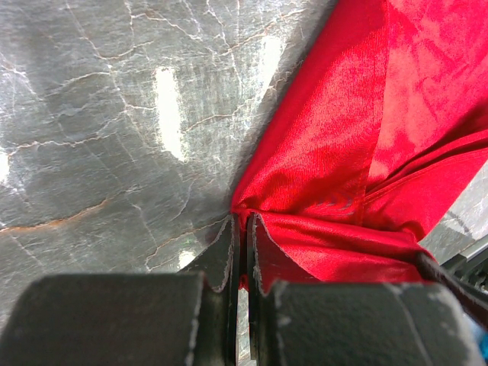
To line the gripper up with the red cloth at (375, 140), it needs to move 7.5 centimetres right.
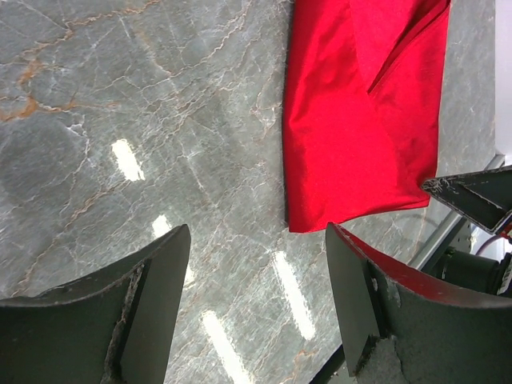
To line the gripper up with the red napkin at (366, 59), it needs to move 9.8 centimetres right.
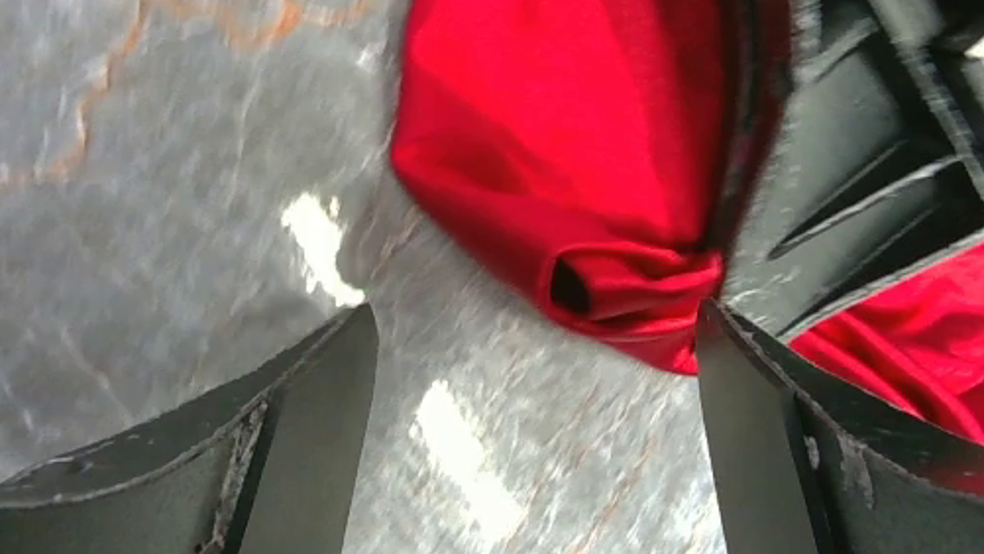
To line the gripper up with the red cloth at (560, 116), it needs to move 0.6 centimetres right.
